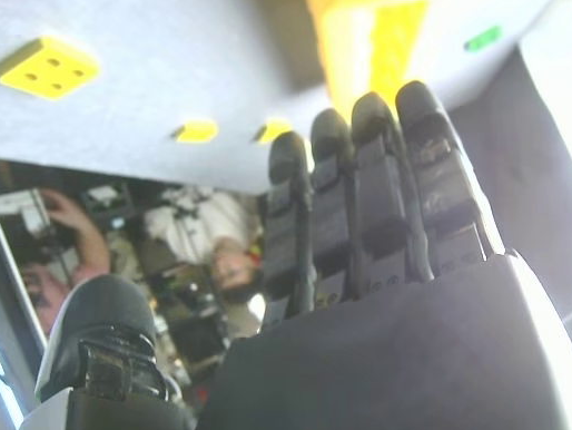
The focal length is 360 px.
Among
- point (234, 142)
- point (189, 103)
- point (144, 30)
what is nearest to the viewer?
point (144, 30)

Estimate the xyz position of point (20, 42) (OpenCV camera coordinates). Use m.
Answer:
(-0.150, -0.097, 0.230)

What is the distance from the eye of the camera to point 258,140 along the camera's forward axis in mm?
499

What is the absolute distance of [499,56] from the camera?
0.549 metres

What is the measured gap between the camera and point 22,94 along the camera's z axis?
26.6 cm

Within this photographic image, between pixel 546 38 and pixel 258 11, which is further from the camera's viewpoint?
pixel 546 38

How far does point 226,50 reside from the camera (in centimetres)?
31.2

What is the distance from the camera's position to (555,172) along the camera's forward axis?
55.7 cm

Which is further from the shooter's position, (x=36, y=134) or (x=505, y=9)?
(x=505, y=9)

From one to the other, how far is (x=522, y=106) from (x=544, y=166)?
4.30 inches

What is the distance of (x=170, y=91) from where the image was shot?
33.3cm

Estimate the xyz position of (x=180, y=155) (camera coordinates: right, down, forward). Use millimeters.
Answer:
(-120, -68, 446)

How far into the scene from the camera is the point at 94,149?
1.193 feet

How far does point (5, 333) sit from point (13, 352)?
0.070 feet

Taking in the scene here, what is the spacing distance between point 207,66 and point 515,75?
1.774 ft

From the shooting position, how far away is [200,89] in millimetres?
346

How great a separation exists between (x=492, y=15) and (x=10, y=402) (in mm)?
659

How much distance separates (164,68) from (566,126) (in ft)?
1.852

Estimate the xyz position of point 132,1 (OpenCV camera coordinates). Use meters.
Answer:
(-0.089, -0.125, 0.235)

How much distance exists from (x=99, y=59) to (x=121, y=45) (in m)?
0.018

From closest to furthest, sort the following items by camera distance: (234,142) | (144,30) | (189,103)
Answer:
(144,30), (189,103), (234,142)

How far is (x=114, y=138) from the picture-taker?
36.1 cm
